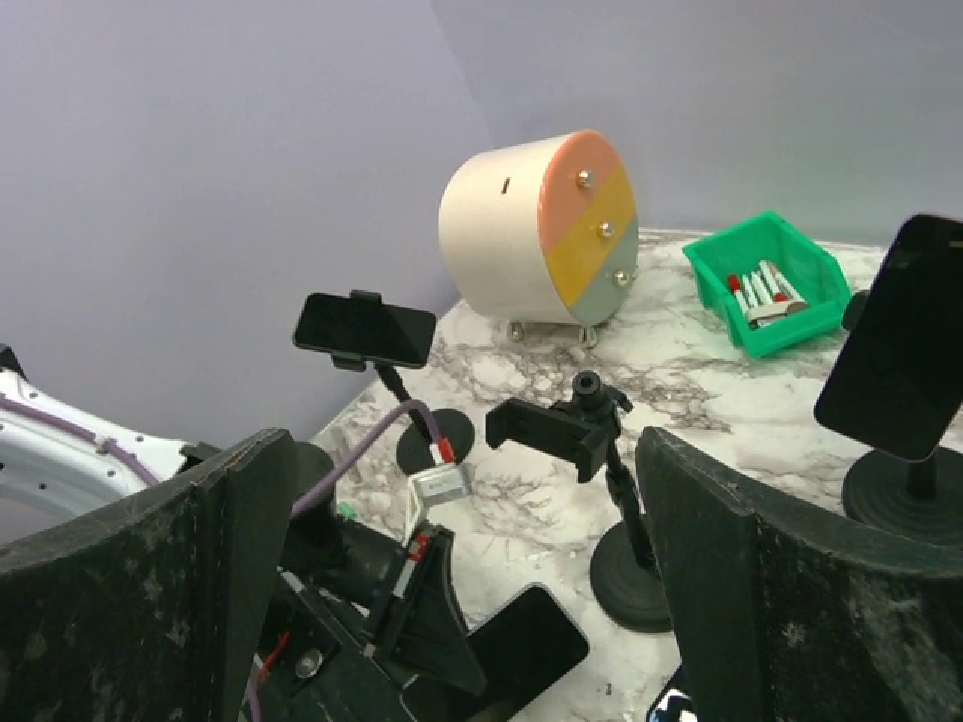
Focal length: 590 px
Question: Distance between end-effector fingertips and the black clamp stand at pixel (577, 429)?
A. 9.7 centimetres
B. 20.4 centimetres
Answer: B.

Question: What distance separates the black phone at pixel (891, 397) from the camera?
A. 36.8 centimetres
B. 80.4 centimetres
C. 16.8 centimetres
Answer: A.

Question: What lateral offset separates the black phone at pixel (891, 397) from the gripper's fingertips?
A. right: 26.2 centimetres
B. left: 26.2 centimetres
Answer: A.

